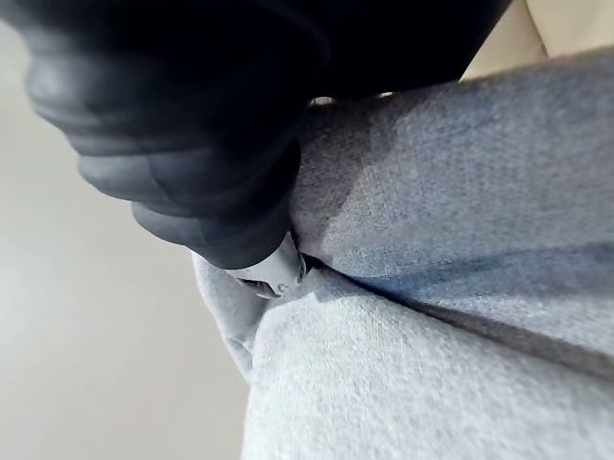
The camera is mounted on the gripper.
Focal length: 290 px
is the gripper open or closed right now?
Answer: looks closed, or nearly so
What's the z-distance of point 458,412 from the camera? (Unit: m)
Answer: 0.067 m.
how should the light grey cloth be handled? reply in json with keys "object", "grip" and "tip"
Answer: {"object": "light grey cloth", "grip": "pinch a fold or edge", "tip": "lift slowly so it doesn't slip or drag other fabric along"}
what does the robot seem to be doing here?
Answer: handling some fabric, maybe clothes
